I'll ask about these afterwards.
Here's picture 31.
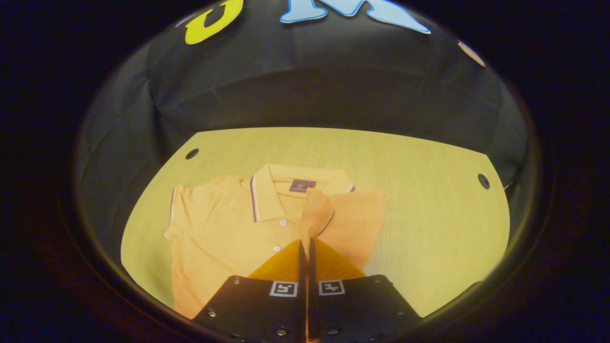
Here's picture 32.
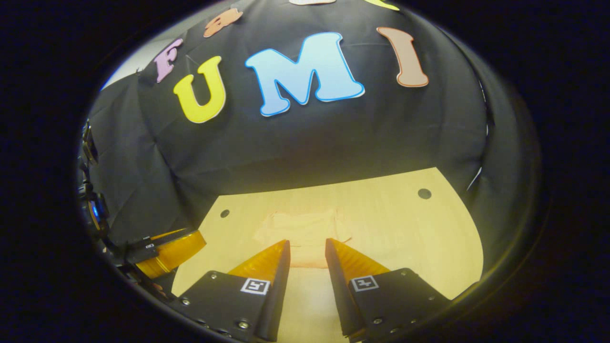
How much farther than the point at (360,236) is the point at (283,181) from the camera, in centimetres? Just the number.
28.1

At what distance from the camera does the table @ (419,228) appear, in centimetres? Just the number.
34.4

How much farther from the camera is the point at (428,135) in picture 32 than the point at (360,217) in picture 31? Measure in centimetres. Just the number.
24.8

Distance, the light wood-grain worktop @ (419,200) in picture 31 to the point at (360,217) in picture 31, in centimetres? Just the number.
12.5

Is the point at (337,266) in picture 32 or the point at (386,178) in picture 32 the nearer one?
point at (337,266) in picture 32

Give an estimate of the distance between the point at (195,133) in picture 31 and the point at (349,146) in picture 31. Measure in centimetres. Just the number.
67.0

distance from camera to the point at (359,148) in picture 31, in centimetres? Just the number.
33.1

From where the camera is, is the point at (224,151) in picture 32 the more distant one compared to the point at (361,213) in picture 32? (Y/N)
Y.

